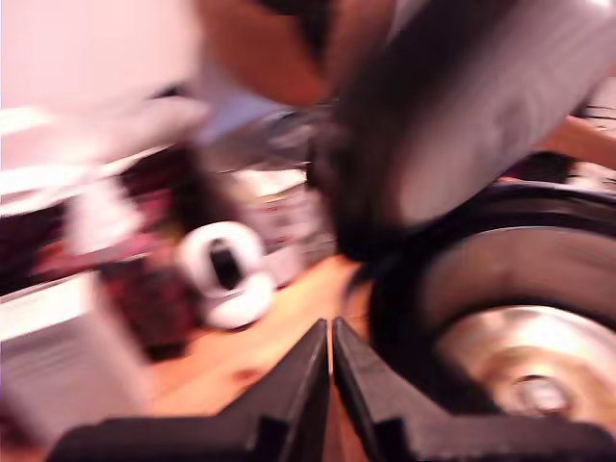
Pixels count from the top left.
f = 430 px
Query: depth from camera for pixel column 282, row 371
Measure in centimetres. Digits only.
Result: 9.7
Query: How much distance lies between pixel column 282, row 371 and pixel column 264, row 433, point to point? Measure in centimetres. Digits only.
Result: 3.7
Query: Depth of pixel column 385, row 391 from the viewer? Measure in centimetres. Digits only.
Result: 8.7
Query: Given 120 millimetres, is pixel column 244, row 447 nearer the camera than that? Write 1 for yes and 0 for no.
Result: 1
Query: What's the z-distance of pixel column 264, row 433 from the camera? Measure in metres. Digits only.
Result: 0.060
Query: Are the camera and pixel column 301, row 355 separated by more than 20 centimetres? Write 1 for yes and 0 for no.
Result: 0
